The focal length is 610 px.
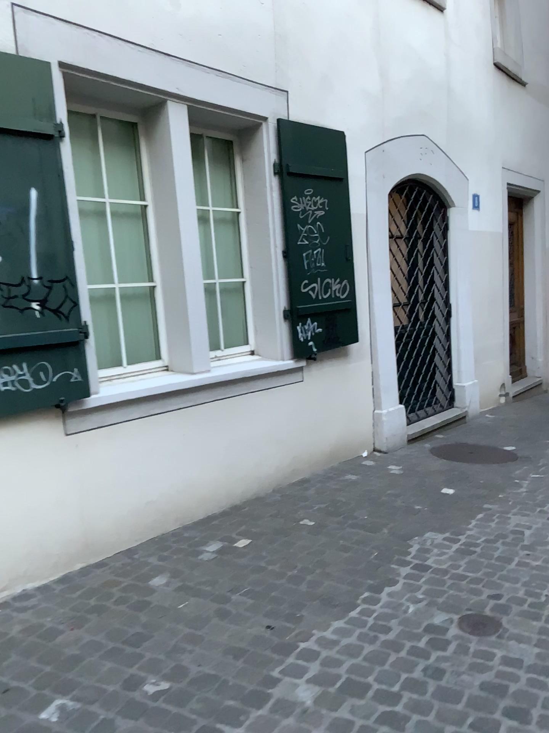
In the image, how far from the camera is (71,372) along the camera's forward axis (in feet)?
10.0

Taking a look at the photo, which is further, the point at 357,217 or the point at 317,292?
the point at 357,217

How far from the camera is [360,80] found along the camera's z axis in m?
4.93

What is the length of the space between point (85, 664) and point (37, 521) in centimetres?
91

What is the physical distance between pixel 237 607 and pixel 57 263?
182cm

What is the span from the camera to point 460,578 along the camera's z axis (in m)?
2.86

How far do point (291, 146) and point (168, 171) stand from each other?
109 cm

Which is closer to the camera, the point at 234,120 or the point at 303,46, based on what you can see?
the point at 234,120

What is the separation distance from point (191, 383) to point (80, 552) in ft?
3.82

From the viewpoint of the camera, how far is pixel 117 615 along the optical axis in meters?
2.64

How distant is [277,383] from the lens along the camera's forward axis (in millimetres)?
4383

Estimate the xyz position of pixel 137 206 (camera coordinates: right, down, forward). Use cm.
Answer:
(-85, -95, 383)

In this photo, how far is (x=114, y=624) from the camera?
8.43ft

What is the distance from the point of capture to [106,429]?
331 cm

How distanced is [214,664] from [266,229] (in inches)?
115

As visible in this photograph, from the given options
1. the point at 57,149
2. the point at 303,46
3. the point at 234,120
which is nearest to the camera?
the point at 57,149

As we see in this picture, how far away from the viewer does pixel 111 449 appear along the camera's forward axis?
3.35 metres

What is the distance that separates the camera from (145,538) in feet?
11.5

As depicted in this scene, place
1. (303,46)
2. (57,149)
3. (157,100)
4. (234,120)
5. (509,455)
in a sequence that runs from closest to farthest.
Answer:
(57,149) < (157,100) < (234,120) < (303,46) < (509,455)

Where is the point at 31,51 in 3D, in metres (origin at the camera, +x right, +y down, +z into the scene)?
(-1.17, -1.48, 2.94)

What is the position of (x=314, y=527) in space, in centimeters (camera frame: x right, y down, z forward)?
(24, 99, 360)

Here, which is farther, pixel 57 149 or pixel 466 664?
pixel 57 149

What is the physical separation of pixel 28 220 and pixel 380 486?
9.38 feet
